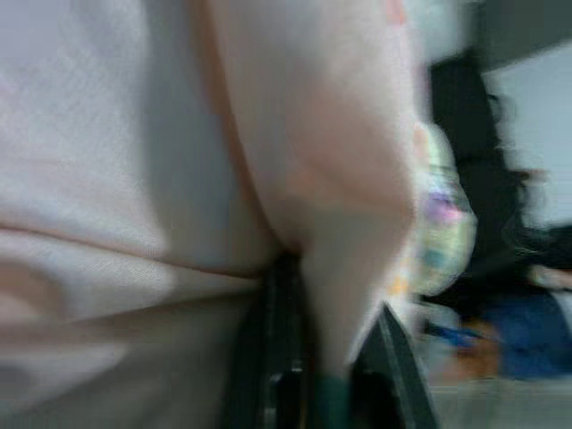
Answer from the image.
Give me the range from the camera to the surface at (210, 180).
I'd estimate 8 centimetres.

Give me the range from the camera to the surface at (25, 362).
I'd estimate 7 centimetres.

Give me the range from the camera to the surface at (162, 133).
I'd estimate 7 centimetres.

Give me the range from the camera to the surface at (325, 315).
I'd estimate 7 centimetres.

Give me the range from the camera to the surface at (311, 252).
I'd estimate 8 centimetres.

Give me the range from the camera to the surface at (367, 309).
I'd estimate 7 centimetres.

